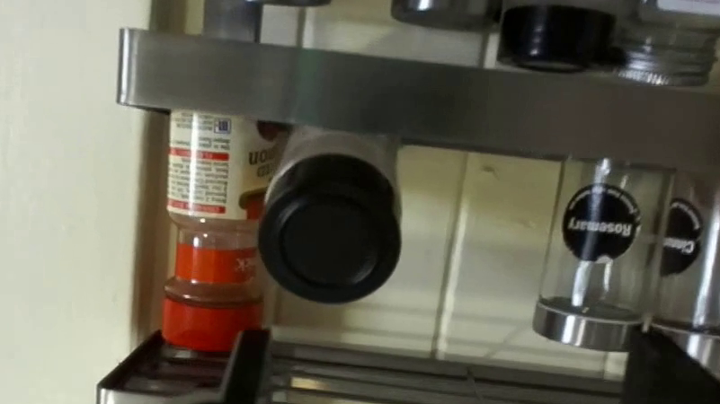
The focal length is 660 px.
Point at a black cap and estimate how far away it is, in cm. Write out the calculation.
Pixel: (330, 223)
Opposite edges: (329, 154), (329, 303)
Apparent size = 303 - 154 = 149 px
Actual size ≈ 4.6 cm
Distance = focal length * actual size / apparent size = 660 * 4.6 / 149 = 20.4 cm
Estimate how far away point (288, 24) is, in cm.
29.5
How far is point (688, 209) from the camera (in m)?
0.255
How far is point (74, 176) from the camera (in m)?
0.290
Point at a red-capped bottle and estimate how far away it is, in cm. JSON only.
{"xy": [226, 148], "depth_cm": 25.7}
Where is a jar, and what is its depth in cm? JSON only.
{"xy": [598, 283], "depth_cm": 26.8}
